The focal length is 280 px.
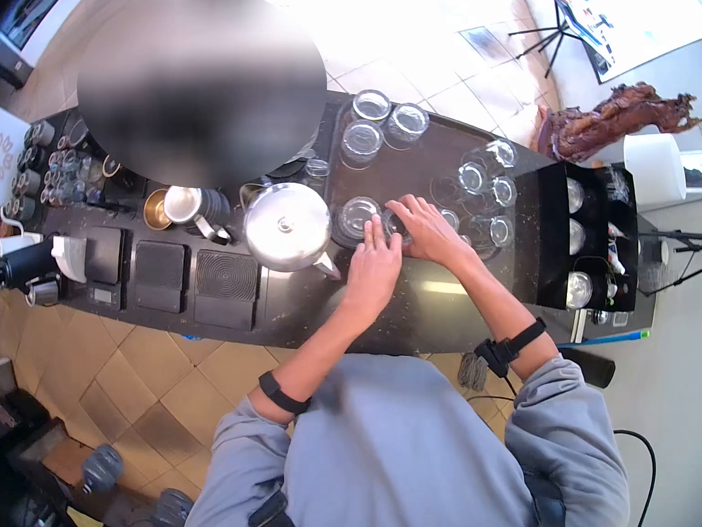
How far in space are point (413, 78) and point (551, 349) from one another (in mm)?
1800

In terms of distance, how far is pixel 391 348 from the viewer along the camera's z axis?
0.627m

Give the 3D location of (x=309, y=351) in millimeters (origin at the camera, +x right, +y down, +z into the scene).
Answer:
(-57, 120, 370)

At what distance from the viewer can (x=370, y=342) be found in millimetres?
614

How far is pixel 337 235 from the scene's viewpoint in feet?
1.880

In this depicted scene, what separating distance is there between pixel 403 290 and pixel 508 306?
31.1 cm

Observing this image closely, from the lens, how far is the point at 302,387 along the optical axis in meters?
0.361

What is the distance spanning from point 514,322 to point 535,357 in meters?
0.064

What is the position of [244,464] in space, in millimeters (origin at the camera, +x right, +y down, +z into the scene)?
(-130, 240, 259)

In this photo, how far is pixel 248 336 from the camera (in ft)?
1.844

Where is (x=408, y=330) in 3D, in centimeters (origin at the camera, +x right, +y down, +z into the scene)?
(13.4, 15.8, 64.6)

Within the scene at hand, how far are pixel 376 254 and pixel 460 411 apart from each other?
0.256 meters

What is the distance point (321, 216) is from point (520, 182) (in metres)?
0.662

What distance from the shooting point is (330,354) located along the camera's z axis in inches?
15.04

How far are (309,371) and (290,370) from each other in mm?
26

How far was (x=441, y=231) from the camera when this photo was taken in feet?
1.432

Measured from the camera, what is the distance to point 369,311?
1.291 feet

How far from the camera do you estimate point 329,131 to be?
583 millimetres
